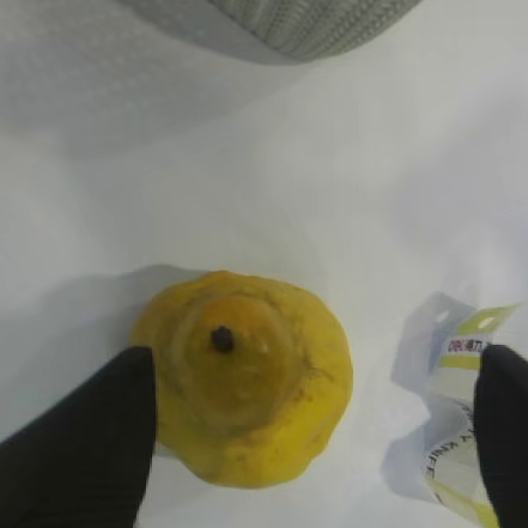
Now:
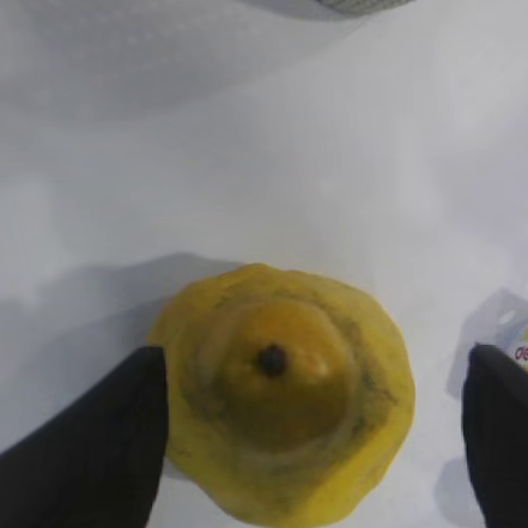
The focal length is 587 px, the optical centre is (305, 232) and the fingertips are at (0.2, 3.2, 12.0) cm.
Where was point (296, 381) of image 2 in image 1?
[242, 356]
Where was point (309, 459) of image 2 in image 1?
[258, 421]
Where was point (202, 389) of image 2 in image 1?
[173, 368]
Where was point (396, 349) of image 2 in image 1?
[336, 338]
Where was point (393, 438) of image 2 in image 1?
[331, 410]
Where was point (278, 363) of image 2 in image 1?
[227, 341]
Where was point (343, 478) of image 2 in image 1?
[288, 440]
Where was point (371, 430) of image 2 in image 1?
[310, 400]
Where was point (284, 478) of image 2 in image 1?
[240, 438]
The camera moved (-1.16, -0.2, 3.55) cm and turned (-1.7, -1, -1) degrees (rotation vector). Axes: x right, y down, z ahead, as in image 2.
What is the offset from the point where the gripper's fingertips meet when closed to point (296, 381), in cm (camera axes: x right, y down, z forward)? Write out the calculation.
In image 1: (242, 356)
Lens distortion: small
Corrected for the turn = (242, 356) rotated by (1.7, 1, 1) degrees = (251, 337)
Shift in x = 251 - 296 = -45 px
Pixels from centre = 251 - 305 = -54 px
Depth = (focal length * move right - pixels from centre * move ahead) / shift = (587 * (-1.16) - (-54) * 3.55) / (-45) = (-680.92 - (-191.7)) / (-45) = -489.22 / (-45) = 10.9 cm
Right of the camera = (x - centre x) * depth / focal length = (296 - 305) * 10.9 / 587 = -0.2 cm
Down from the camera = (y - centre y) * depth / focal length = (381 - 232) * 10.9 / 587 = 2.8 cm
From the fingertips = (right, down, depth) - fingertips = (-0.2, 2.8, 10.9) - (0.2, 3.2, 12.0) = (-0.4, -0.4, -1.1) cm
Between the fingers? yes
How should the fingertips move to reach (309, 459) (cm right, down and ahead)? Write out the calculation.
In image 1: (258, 421)
Lens distortion: small
Corrected for the turn = (258, 421) rotated by (1.7, 1, 1) degrees = (266, 401)
Shift in y = 401 - 459 = -58 px
Pixels from centre = 401 - 232 = 169 px
Depth = (focal length * move down - pixels from centre * move ahead) / shift = (587 * (-0.2) - 169 * 3.55) / (-58) = (-117.4 - 599.95) / (-58) = -717.35 / (-58) = 12.4 cm
Right of the camera = (x - centre x) * depth / focal length = (309 - 305) * 12.4 / 587 = 0.1 cm
Down from the camera = (y - centre y) * depth / focal length = (459 - 232) * 12.4 / 587 = 4.8 cm
From the fingertips = (right, down, depth) - fingertips = (0.1, 4.8, 12.4) - (0.2, 3.2, 12.0) = (-0.1, 1.6, 0.4) cm
Between the fingers? maybe
